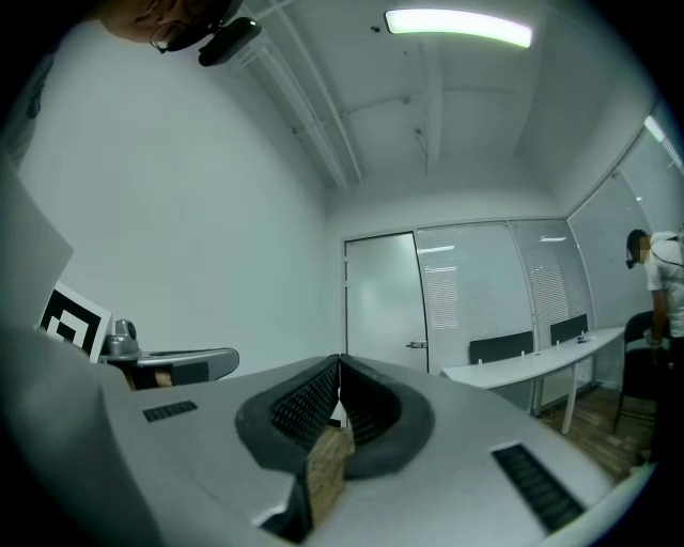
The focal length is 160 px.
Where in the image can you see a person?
(657,280)

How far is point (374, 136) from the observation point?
6.000ft

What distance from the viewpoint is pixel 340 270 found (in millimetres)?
2097

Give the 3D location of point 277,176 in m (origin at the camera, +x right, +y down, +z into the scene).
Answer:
(-0.618, -0.955, 1.359)

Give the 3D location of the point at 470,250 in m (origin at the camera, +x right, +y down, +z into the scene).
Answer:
(1.525, -0.293, 1.590)

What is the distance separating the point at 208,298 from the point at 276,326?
0.589 metres

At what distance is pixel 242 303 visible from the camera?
0.936m

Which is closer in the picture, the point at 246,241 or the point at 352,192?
the point at 246,241

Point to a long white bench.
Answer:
(533, 368)

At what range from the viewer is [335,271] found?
83.45 inches

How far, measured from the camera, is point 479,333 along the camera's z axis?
1.347 meters

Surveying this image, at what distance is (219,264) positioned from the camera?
0.809 metres

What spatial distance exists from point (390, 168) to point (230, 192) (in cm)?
241.0

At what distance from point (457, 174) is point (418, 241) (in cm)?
134.2

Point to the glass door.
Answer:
(383,300)

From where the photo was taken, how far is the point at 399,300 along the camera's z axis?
1.767 meters

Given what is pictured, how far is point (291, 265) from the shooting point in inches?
58.62

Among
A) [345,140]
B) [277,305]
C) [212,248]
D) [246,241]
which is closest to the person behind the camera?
[212,248]

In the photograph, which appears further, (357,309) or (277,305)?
(357,309)

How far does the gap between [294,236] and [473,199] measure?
2.357m
